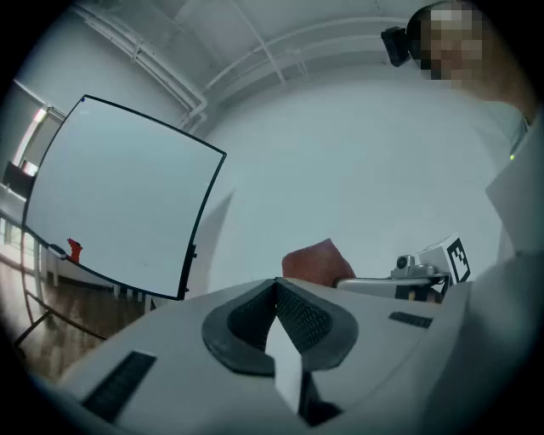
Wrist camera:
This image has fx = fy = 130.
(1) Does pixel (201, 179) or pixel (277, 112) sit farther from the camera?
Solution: pixel (277, 112)
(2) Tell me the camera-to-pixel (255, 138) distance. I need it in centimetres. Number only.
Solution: 104.1
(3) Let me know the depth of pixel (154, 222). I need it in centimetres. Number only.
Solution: 51.2
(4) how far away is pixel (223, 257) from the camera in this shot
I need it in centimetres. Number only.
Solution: 75.5
